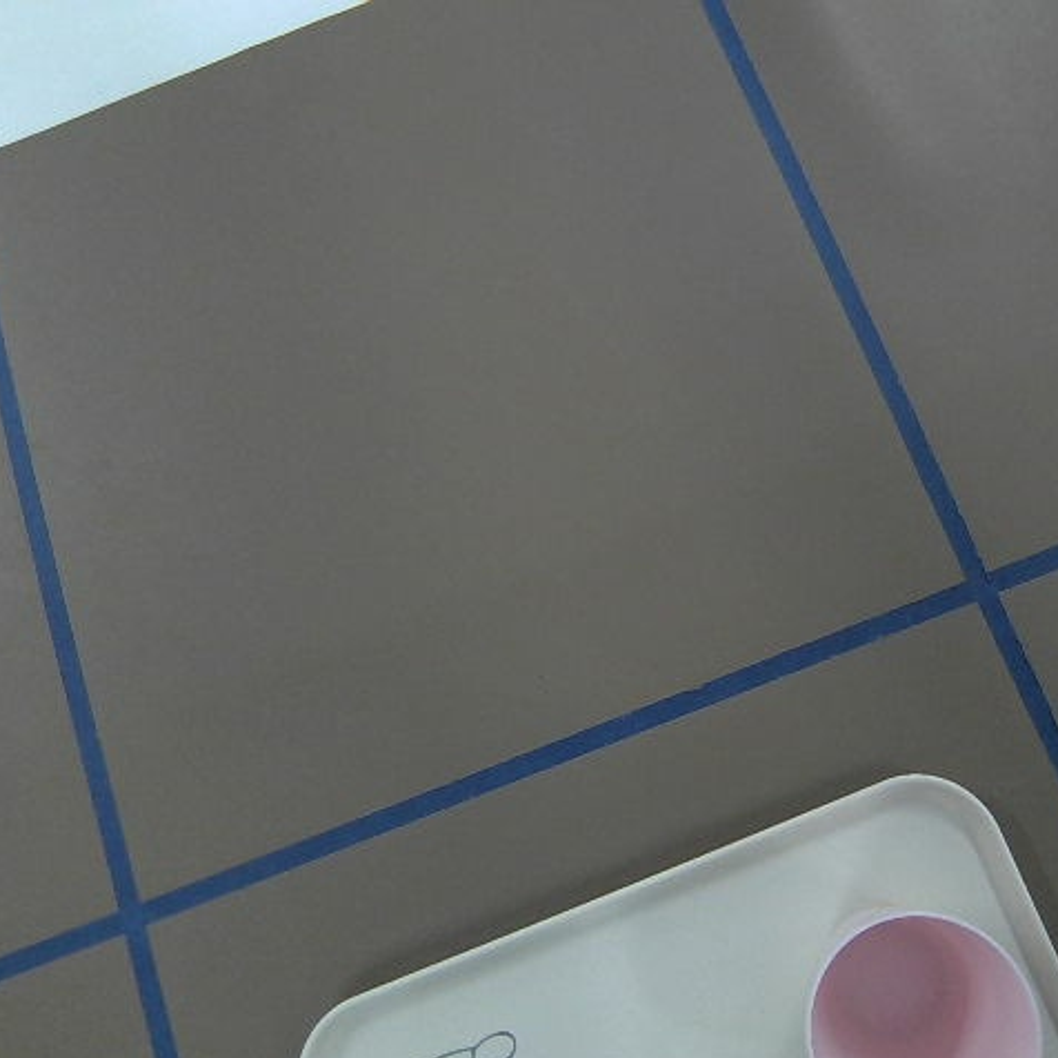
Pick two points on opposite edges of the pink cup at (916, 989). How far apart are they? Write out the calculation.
Physical span ≈ 8.6 cm
Opposite edges: (814, 989), (1030, 989)
Span in the image = 1030 − 814 = 216 px
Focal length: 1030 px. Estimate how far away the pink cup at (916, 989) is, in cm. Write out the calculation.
Depth = focal length × physical span ÷ span in the image = 1030 × 8.6 ÷ 216 = 41.0 cm
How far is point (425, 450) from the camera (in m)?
0.488
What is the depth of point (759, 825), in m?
0.439
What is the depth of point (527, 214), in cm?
50.9
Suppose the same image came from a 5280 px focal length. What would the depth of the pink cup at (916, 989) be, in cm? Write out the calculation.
Depth = focal length × physical span ÷ span in the image = 5280 × 8.6 ÷ 216 = 210.2 cm
